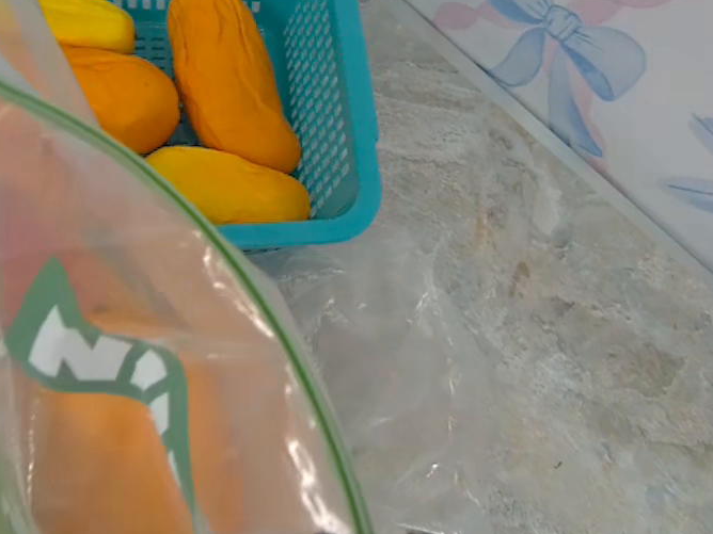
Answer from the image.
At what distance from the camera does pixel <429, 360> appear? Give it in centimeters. 50.8
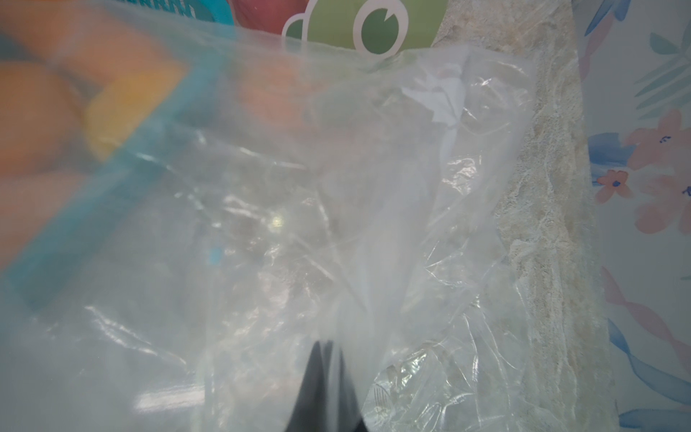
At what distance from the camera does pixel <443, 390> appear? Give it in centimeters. 29.2
